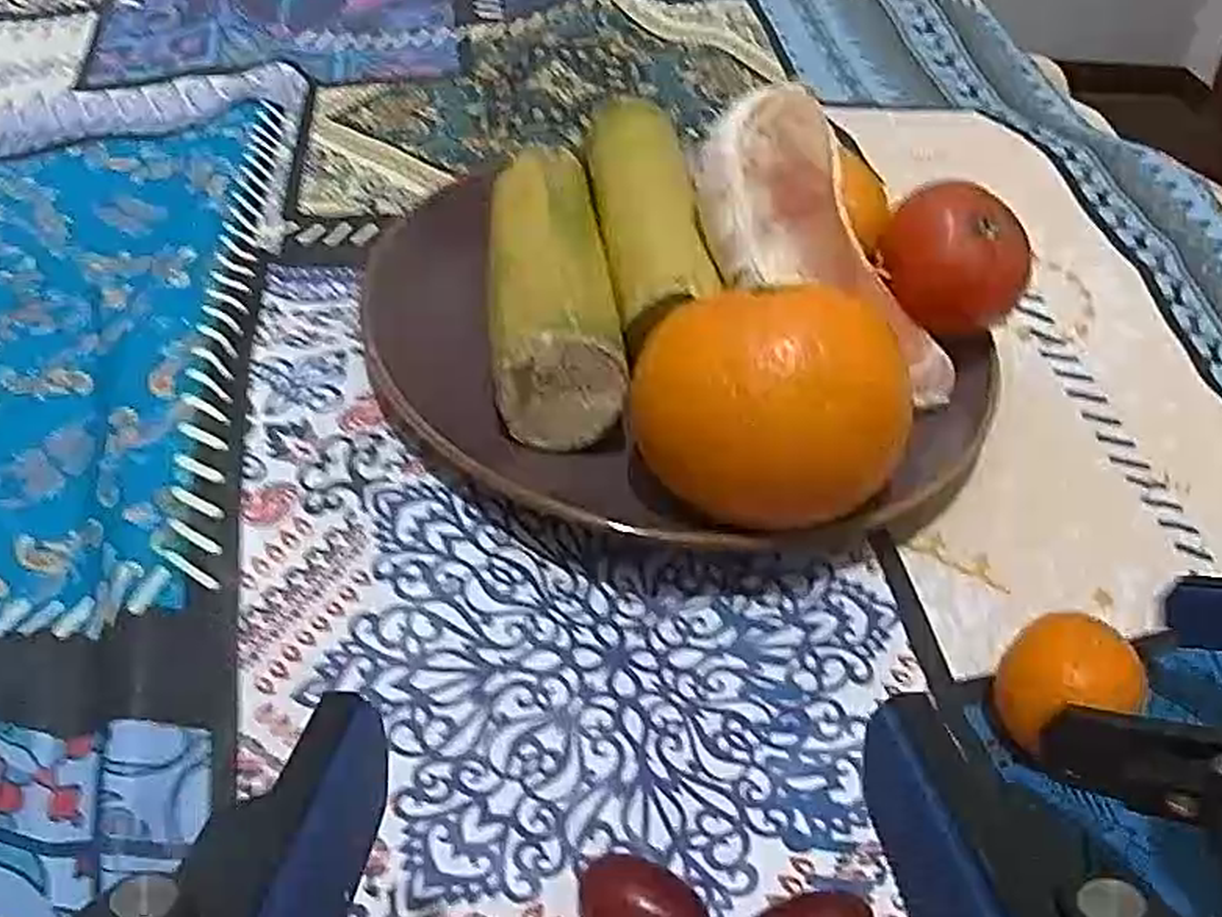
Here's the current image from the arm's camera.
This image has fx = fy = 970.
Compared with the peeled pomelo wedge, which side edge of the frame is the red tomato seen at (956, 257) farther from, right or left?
Left
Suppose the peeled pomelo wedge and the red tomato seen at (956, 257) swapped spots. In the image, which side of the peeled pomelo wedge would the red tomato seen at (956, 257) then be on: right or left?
Left
